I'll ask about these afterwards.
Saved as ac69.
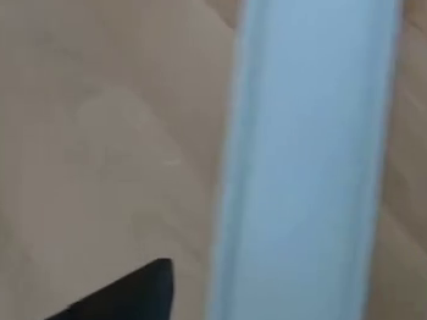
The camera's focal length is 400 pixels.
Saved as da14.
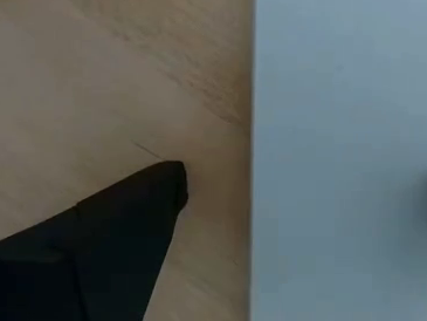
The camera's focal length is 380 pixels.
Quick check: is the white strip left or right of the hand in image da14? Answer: right
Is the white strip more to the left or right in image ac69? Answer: right
